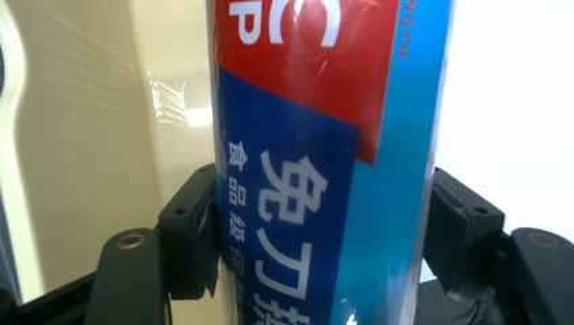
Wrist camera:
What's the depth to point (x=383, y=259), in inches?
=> I'd say 2.6 in.
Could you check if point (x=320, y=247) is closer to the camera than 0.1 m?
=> yep
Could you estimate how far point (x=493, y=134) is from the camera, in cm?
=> Looks like 32.3 cm.
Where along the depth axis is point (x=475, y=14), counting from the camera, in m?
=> Roughly 0.312 m from the viewpoint.
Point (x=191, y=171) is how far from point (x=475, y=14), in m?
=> Best guess: 0.340 m.
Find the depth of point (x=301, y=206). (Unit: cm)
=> Looks like 6.2 cm.
